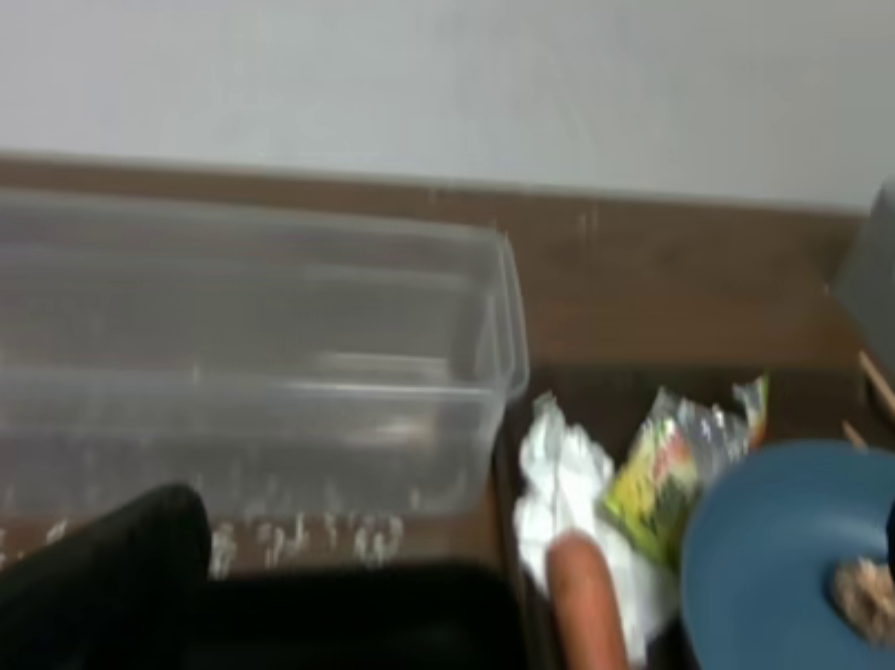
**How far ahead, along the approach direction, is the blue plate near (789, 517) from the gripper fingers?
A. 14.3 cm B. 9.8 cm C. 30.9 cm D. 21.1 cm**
D

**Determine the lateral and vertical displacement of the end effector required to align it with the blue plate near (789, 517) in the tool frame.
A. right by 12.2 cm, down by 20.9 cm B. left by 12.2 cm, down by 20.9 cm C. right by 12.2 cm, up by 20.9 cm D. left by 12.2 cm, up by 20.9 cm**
A

